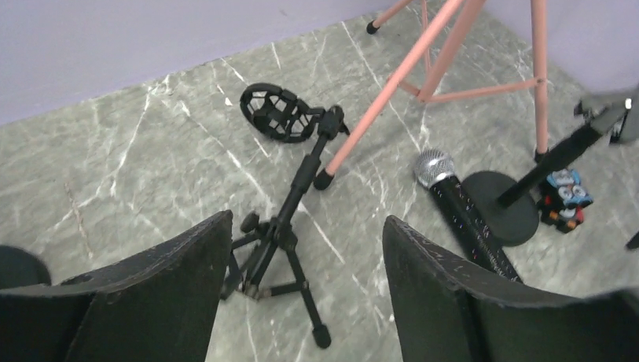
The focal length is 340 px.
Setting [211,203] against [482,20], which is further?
[482,20]

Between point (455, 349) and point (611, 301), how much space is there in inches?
1.58

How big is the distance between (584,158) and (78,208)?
2.343 feet

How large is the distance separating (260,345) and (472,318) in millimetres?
316

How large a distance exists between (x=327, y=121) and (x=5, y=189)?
0.369m

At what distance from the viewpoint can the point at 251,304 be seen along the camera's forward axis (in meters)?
0.352

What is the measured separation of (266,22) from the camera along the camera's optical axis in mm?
541

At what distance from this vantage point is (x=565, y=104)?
0.599 meters

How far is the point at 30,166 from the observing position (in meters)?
0.397

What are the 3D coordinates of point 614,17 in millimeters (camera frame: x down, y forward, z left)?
(-287, 588, -518)

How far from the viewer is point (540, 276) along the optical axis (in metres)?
0.414

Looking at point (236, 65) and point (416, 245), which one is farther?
point (236, 65)

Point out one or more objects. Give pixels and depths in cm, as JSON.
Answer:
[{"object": "pink tripod", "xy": [405, 72], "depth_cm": 35.9}, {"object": "small black stand", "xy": [302, 174], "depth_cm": 34.8}]

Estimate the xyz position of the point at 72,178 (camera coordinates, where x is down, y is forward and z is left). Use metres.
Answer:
(-0.003, 0.397, 0.291)

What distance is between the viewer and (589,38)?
0.628 m

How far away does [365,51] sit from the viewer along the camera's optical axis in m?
0.595

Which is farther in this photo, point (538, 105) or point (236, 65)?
point (236, 65)

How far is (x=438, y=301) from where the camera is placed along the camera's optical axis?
0.080 metres
